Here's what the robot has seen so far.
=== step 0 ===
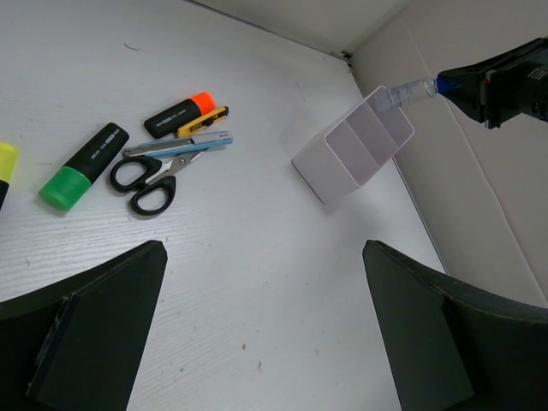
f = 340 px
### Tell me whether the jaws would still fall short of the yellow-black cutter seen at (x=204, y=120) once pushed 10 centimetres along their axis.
Yes.

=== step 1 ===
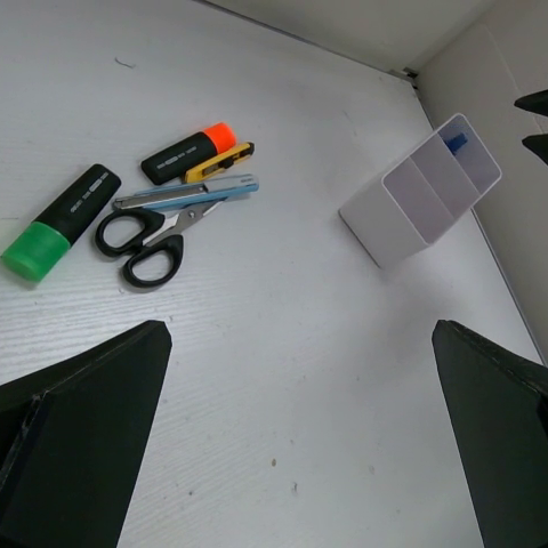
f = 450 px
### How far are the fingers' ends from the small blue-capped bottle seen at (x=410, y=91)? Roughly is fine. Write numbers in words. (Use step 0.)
Forty-five centimetres.

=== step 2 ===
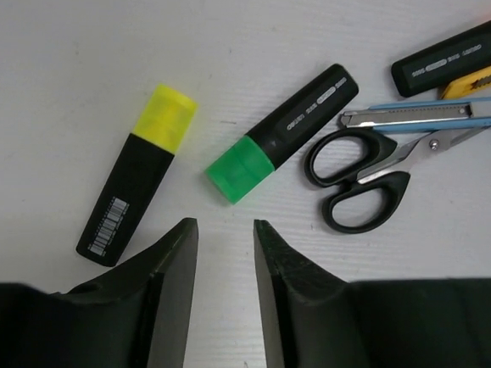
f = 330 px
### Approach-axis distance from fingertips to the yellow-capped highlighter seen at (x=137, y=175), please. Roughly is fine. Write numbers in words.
Four centimetres.

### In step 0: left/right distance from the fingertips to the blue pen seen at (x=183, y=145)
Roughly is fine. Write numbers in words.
Left: ten centimetres.

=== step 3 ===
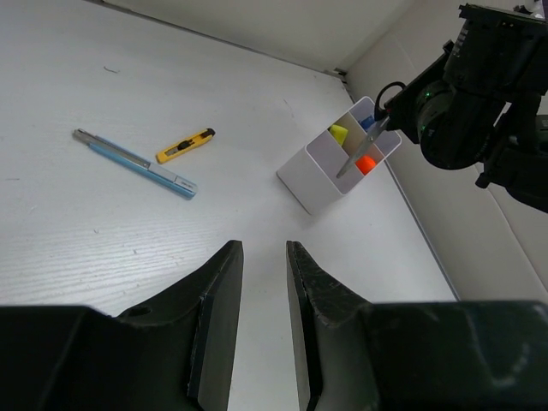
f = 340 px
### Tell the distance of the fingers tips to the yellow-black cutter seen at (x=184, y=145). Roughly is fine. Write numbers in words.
Thirty-one centimetres.

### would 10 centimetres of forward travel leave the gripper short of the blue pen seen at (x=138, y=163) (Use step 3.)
Yes.

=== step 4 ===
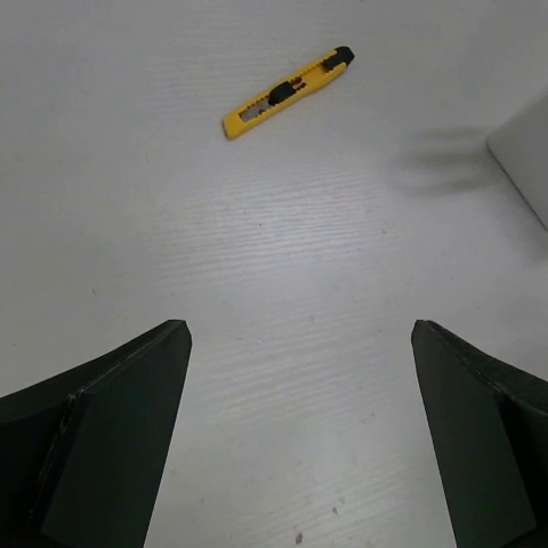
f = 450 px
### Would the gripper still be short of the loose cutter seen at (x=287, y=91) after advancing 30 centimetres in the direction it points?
No.

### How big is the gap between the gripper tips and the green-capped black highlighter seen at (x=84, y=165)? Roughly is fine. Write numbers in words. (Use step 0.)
Twenty-two centimetres.

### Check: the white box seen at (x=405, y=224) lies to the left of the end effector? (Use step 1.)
No.

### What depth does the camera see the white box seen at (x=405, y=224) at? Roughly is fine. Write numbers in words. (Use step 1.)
Forty-nine centimetres.

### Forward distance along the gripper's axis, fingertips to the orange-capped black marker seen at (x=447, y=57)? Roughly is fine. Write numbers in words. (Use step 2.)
Eleven centimetres.

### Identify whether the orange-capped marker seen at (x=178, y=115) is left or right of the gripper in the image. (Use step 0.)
Left.

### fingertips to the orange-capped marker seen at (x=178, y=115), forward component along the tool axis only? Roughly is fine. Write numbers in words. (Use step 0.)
Twenty-five centimetres.

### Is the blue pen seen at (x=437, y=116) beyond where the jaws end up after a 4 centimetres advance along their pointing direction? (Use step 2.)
Yes.

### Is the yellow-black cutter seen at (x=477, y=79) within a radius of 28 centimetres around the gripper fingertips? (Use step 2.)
Yes.

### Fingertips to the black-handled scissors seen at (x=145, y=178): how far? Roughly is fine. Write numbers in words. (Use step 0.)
Twenty-three centimetres.

